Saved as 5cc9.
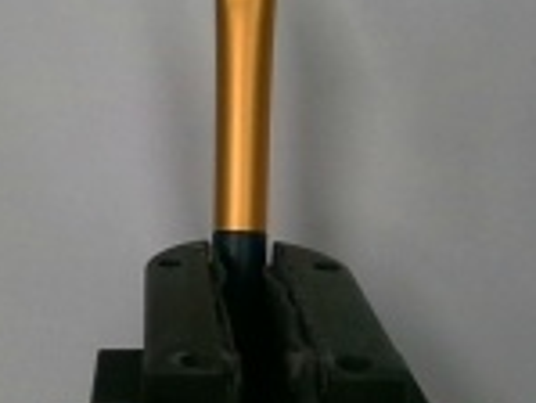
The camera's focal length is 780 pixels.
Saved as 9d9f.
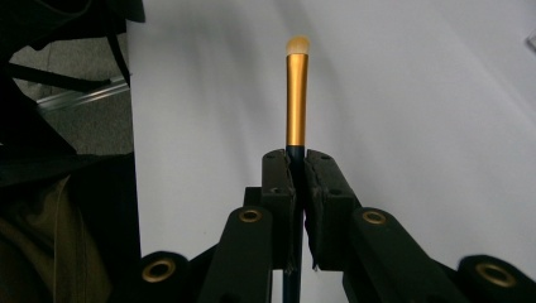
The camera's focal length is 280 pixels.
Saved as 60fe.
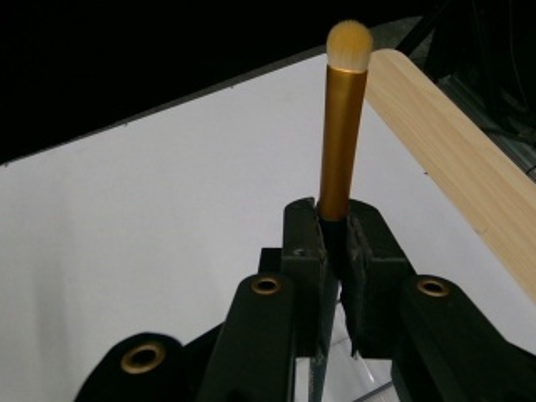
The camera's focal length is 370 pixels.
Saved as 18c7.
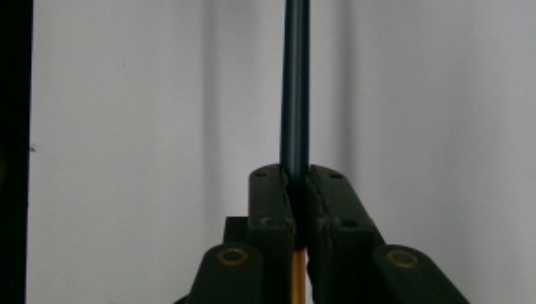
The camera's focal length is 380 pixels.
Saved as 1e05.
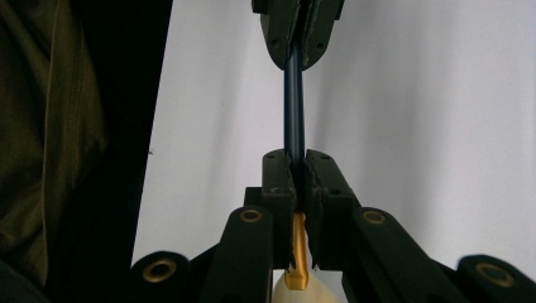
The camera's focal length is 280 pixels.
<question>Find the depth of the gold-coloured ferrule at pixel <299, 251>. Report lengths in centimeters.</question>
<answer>Looks like 8.8 centimetres.</answer>
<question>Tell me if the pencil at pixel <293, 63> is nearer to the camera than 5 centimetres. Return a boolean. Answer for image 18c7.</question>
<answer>false</answer>
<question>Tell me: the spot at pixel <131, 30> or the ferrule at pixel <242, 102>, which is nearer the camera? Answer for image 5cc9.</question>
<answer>The ferrule at pixel <242, 102> is nearer the lens.</answer>
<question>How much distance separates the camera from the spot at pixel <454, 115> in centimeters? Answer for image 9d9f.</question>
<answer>The camera is 19.3 centimetres from the spot at pixel <454, 115>.</answer>
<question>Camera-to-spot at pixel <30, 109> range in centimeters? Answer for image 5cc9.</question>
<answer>It's about 13.5 centimetres away.</answer>
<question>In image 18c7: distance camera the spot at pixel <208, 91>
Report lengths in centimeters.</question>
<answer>About 18.2 centimetres from the camera.</answer>
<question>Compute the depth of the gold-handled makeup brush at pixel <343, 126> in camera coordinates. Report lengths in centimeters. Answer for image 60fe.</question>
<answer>Somewhere near 8.1 centimetres.</answer>
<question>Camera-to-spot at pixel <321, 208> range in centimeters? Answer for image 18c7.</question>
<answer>It's about 8.0 centimetres away.</answer>
